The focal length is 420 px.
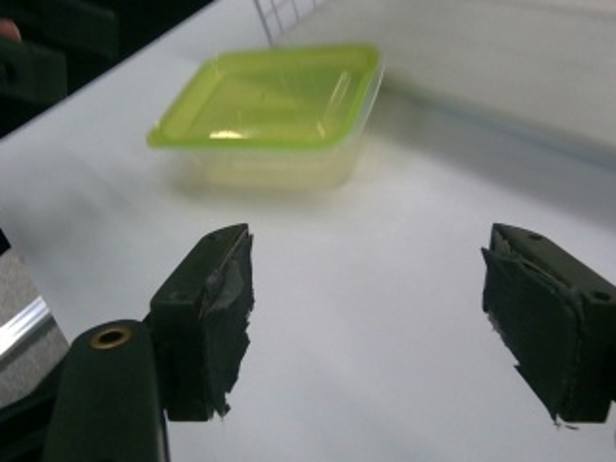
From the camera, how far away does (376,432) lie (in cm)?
19.1

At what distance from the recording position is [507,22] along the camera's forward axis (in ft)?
1.061

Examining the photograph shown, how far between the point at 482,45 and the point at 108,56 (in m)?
0.262

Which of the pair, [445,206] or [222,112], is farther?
[222,112]

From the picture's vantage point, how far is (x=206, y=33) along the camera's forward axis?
0.489 metres

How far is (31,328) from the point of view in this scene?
1.211 m

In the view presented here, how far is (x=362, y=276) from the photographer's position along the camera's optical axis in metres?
0.243

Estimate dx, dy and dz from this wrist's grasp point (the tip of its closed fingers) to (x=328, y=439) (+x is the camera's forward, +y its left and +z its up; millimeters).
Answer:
(84, 6, -90)

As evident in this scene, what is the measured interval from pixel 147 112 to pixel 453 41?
29.2 centimetres

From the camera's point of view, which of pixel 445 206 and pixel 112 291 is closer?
pixel 445 206

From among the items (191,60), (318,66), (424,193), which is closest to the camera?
(424,193)

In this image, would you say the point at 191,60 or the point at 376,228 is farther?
the point at 191,60

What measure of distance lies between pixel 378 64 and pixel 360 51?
2.3 centimetres

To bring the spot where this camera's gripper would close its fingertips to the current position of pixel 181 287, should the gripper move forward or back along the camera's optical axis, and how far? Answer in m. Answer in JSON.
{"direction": "back", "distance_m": 0.036}

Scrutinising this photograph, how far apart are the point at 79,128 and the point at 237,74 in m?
0.206

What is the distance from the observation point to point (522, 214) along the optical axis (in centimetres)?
23.5

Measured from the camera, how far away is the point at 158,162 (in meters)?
0.366

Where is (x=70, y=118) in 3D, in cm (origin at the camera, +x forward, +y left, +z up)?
(45.5, 25.0, 11.9)

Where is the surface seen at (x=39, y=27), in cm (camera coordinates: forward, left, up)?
(23.7, 14.7, 11.1)

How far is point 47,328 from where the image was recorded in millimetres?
1224

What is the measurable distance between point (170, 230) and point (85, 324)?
0.083 meters

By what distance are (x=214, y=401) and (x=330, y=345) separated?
0.502 ft

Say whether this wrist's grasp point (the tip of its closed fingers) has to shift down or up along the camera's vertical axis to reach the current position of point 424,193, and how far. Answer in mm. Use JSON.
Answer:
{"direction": "up", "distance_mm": 33}

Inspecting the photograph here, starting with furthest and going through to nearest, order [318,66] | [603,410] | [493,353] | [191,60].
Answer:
[191,60]
[318,66]
[493,353]
[603,410]

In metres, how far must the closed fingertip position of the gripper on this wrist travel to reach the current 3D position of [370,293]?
0.128

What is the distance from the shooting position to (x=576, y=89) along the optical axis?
0.260 meters

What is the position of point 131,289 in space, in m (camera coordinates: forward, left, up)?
(0.288, 0.118, -0.040)
